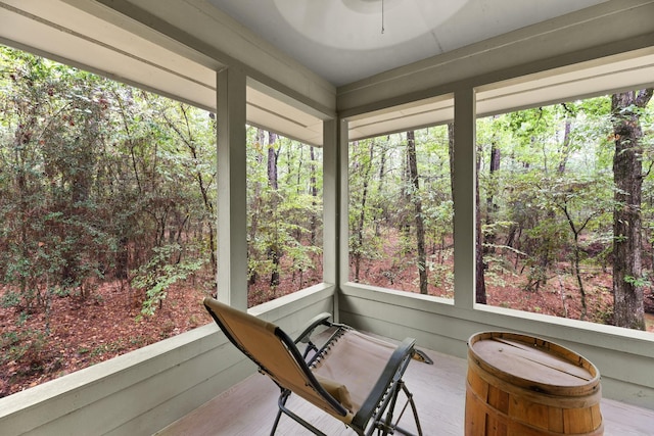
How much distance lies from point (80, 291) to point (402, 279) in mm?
5279

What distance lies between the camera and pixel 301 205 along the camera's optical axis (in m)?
5.41

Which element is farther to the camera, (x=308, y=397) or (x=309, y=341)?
(x=309, y=341)

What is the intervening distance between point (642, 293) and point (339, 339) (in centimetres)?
497

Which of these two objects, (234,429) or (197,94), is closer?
(234,429)

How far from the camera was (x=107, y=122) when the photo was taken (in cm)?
316

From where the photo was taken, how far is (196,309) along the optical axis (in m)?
3.96

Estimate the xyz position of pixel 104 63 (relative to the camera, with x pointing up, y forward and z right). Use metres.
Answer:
(1.32, 2.13, -1.90)

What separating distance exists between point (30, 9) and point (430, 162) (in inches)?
218

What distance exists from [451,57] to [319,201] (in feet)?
12.4

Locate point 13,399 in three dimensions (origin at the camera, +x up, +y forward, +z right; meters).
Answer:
(-0.88, 1.21, -1.52)

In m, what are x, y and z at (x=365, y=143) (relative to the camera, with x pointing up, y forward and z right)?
(1.73, 5.79, 0.89)

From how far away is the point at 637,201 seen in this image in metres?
3.59

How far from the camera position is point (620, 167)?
3.64 metres

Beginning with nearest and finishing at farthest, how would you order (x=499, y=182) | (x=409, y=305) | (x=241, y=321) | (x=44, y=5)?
(x=241, y=321), (x=44, y=5), (x=409, y=305), (x=499, y=182)

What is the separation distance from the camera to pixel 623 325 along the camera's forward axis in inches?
149

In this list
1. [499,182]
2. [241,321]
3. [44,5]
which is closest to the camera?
[241,321]

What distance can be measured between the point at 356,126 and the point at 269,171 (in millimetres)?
2542

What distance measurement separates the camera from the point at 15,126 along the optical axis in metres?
2.48

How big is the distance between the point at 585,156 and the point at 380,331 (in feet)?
14.0

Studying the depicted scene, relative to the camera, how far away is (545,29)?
208 cm

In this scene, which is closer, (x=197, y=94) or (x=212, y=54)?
(x=212, y=54)

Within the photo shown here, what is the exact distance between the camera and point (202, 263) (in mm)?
4059
